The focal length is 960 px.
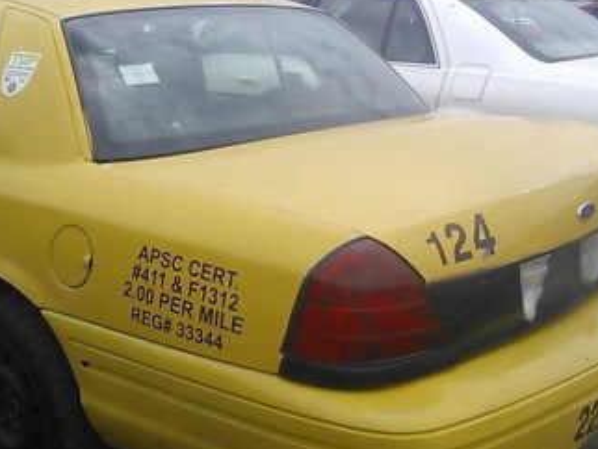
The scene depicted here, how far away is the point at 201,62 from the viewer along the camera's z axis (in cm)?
306

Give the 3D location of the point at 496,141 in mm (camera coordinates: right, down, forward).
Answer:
(573, -240, 2884)

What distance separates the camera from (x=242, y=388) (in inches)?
84.9

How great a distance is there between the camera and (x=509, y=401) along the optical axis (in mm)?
2220

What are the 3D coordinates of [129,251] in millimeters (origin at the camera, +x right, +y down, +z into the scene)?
(-420, 66, 2342)

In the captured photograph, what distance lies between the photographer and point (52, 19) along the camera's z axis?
290cm

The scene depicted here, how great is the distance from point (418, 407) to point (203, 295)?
55 cm

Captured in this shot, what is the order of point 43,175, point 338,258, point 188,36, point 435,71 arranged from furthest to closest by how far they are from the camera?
point 435,71
point 188,36
point 43,175
point 338,258

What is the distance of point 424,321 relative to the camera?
7.10ft

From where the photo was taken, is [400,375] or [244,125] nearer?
[400,375]

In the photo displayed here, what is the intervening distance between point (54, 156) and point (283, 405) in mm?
1012

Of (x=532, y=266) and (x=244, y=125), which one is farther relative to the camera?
(x=244, y=125)

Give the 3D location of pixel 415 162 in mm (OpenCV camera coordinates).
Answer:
(306, -165, 2611)

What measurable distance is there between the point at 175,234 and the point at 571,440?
1.11 meters

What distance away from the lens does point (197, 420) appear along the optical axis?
225cm

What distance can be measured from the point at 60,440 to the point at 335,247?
1046 mm

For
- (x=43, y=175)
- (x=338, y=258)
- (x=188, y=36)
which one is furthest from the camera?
(x=188, y=36)

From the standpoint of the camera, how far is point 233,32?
3.29m

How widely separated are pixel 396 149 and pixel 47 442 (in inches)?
51.0

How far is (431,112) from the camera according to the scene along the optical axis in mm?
3481

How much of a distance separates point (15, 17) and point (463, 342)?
67.7 inches

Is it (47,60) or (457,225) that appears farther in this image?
(47,60)

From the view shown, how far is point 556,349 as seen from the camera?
8.01 feet
